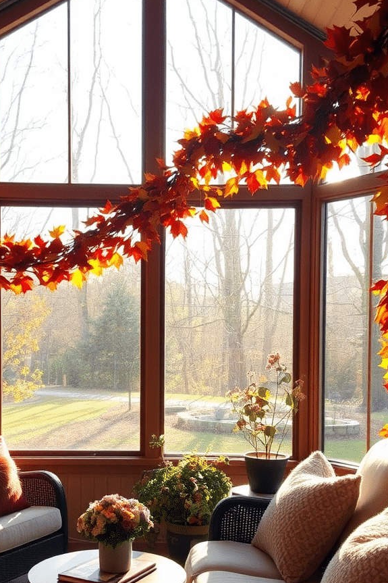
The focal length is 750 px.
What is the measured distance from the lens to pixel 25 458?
16.4 ft

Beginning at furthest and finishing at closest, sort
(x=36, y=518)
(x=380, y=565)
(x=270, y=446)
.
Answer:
1. (x=270, y=446)
2. (x=36, y=518)
3. (x=380, y=565)

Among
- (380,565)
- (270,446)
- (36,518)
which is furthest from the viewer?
(270,446)

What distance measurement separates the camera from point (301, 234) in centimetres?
519

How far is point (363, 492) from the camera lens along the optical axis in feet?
10.1

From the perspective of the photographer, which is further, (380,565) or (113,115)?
(113,115)

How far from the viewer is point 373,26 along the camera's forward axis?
2481 mm

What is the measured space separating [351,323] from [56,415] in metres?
2.09

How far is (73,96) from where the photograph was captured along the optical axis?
5.26 m

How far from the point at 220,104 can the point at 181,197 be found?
6.86 ft

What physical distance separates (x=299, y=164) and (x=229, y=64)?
257 centimetres

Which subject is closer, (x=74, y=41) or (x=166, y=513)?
(x=166, y=513)

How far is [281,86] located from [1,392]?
2834 millimetres

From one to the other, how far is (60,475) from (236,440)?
124 cm

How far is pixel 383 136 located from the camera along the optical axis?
2791 mm

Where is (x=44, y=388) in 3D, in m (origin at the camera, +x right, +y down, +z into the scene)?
(-1.04, 0.67, 5.13)

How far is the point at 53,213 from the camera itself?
17.2 feet

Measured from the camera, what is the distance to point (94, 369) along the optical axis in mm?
5164

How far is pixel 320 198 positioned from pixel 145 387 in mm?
1740

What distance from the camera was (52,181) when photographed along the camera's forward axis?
5.21 meters

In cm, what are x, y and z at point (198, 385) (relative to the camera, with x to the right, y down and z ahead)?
(3, 65, 517)

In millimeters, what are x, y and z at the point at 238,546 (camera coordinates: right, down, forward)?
(215, 1217, 3489)

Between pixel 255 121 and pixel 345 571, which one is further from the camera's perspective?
pixel 255 121
